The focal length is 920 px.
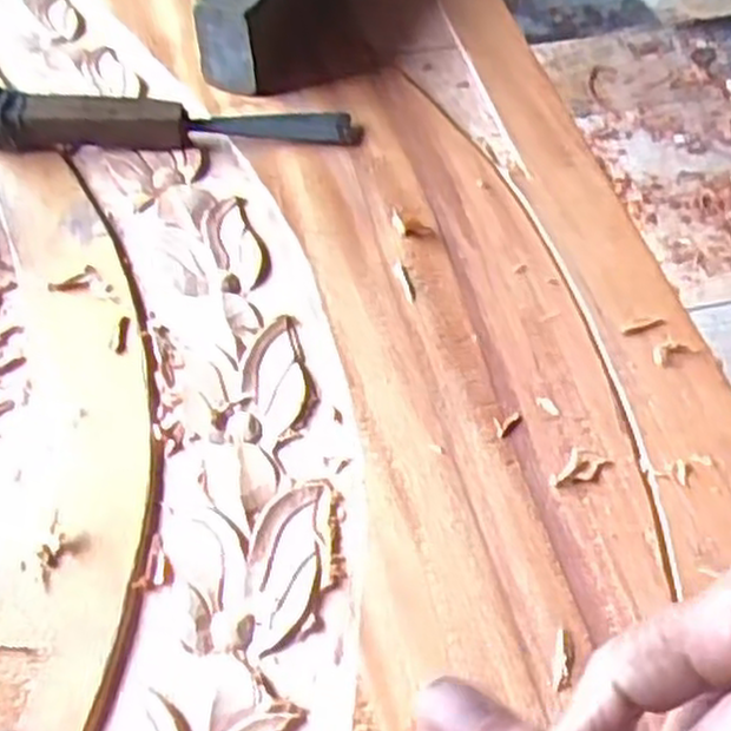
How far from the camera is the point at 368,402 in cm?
42.4

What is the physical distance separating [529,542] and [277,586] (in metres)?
0.10

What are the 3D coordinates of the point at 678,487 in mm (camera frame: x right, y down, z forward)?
(134, 52, 392)

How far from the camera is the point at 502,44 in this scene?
0.60 metres

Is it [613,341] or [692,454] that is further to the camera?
[613,341]

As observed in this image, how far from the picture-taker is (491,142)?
1.797 feet

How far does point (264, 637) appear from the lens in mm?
354

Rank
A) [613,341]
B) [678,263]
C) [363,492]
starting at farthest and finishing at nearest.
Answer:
[678,263], [613,341], [363,492]

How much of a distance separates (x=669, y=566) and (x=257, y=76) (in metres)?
0.38

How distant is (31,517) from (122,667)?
8.1 cm

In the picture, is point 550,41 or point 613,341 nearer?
point 613,341

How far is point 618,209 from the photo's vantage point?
504mm

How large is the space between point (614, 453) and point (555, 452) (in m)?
0.03

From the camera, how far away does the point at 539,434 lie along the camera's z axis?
1.349 feet

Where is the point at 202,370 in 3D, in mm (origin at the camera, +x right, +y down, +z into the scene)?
(-79, 3, 441)

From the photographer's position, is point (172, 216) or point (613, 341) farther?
point (172, 216)

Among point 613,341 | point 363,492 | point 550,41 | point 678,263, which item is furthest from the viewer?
point 550,41

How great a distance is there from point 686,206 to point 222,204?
1.60 meters

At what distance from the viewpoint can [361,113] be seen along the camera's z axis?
56.0cm

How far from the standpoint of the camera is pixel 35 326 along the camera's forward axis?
45.5cm

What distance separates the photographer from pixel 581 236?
19.39 inches

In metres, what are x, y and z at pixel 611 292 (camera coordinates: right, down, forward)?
(0.124, -0.037, 0.463)

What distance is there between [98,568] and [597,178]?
340mm
